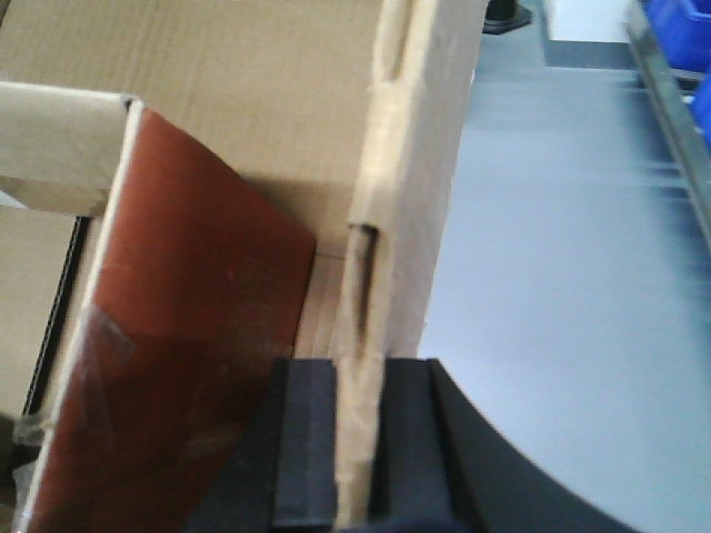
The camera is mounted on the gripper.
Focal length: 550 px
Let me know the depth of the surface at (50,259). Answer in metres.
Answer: Seen from the camera, the surface at (50,259) lies at a depth of 0.298 m.
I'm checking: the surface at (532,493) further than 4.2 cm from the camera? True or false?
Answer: True
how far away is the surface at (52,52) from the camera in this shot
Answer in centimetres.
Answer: The range from the camera to the surface at (52,52) is 33.5 cm.
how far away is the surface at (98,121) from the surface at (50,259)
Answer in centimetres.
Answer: The actual distance between the surface at (50,259) and the surface at (98,121) is close to 14.1 cm.
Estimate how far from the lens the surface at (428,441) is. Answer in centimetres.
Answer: From the lens, the surface at (428,441) is about 8.6 cm away.
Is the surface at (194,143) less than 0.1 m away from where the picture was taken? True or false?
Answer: False
